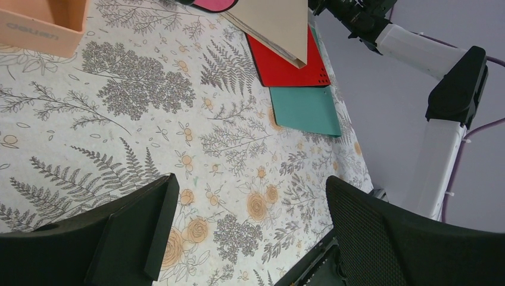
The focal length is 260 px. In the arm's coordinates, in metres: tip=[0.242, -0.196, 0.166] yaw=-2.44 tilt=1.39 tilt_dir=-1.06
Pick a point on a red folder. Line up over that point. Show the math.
Red folder: at (279, 74)
Spot straight below the gripper: (136, 212)
Error right in the picture ~ 0.214 m
Error up in the picture ~ 0.292 m
Picture right, in the arm's axes = (cos(yaw), sin(yaw)) = (cos(-2.44), sin(-2.44)) = (-0.764, -0.645)
Picture up, in the arm's axes = (-sin(yaw), cos(yaw)) = (0.645, -0.764)
Move = error right * picture right + error up * picture up = 0.214 * (-0.764, -0.645) + 0.292 * (0.645, -0.764) = (0.025, -0.361) m
Target = tip + move = (0.242, -0.196) + (0.025, -0.361) = (0.267, -0.557) m
Distance to move = sqrt(0.025**2 + (-0.361)**2) = 0.362 m
Already lined up (within 0.02 m)? 0.362 >= 0.02, so no
